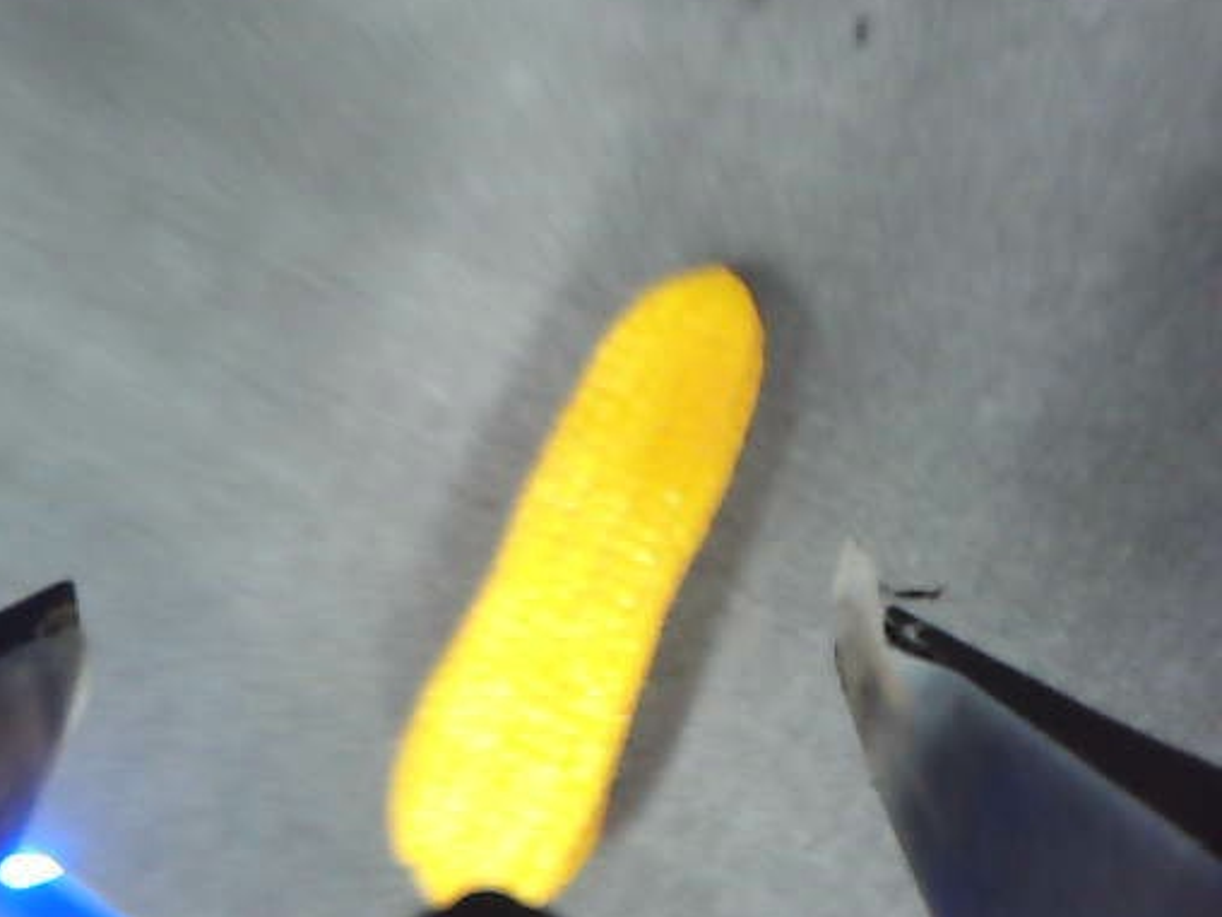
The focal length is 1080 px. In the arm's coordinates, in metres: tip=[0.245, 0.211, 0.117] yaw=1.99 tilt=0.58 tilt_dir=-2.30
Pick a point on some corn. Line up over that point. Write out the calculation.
Corn: pixel (518, 725)
Where the gripper would land: (569, 599)
Gap right in the picture ≈ -0.010 m
Gap up in the picture ≈ -0.024 m
Picture right, in the arm's axes = (cos(yaw), sin(yaw)) = (cos(1.99), sin(1.99)) = (-0.407, 0.913)
Picture up, in the arm's axes = (-sin(yaw), cos(yaw)) = (-0.913, -0.407)
Move = gap right × picture right + gap up × picture up = -0.010 × (-0.407, 0.913) + (-0.024) × (-0.913, -0.407) = (0.026, 0.001) m
Target = tip + move = (0.245, 0.211) + (0.026, 0.001) = (0.271, 0.212) m
Length of the move = √(0.026² + 0.001²) = 0.026 m
Lined up already (within 0.02 m)? 0.026 ≥ 0.02, so no
